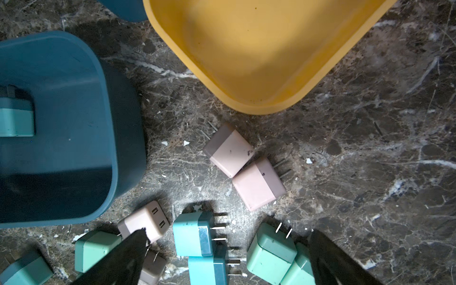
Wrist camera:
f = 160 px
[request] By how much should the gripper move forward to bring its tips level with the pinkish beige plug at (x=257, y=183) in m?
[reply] 0.072 m.
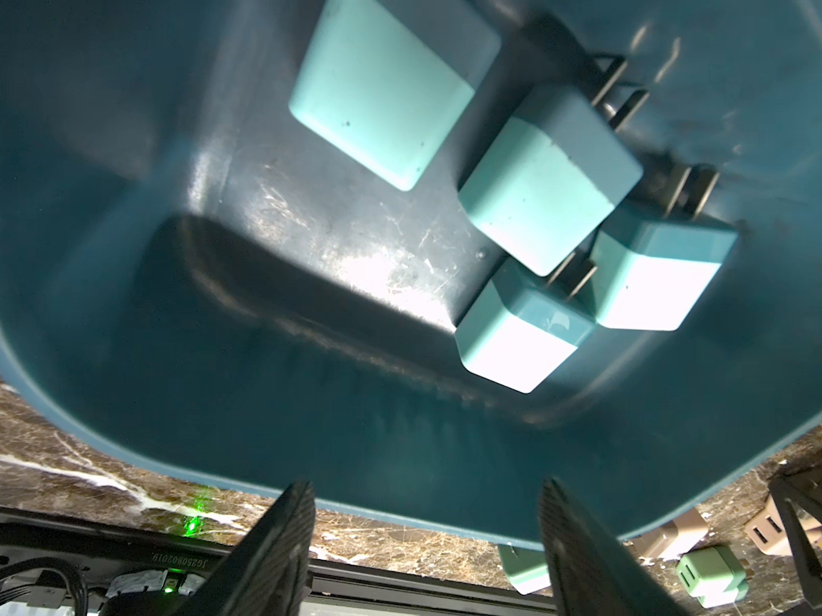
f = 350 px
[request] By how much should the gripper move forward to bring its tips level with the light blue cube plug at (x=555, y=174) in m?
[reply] 0.048 m.
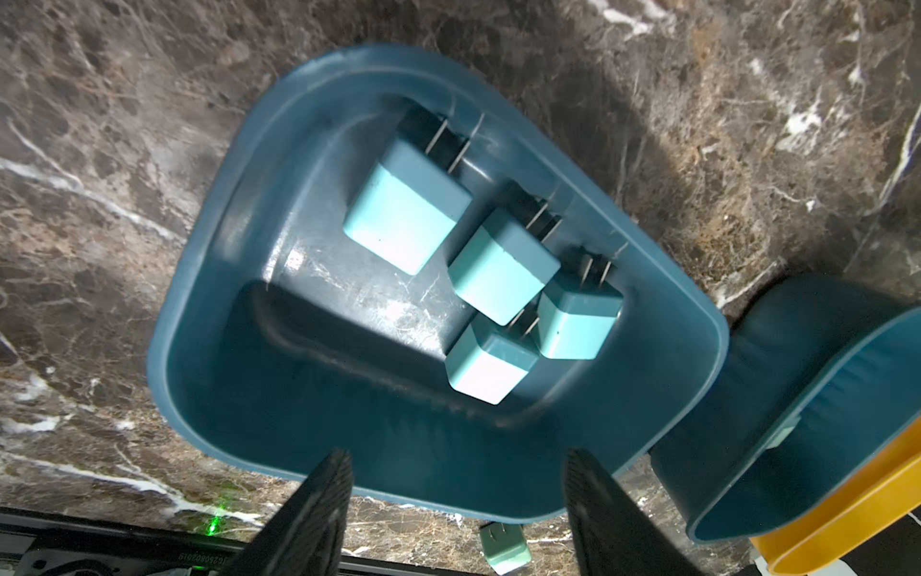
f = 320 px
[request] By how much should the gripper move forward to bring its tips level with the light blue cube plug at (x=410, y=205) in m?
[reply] 0.072 m.
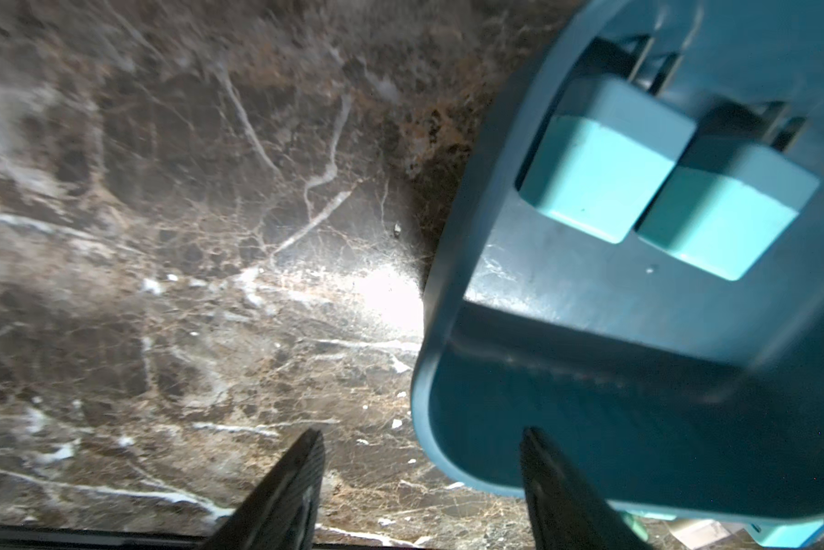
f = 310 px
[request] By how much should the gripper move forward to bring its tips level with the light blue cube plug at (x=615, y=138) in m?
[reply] 0.047 m.
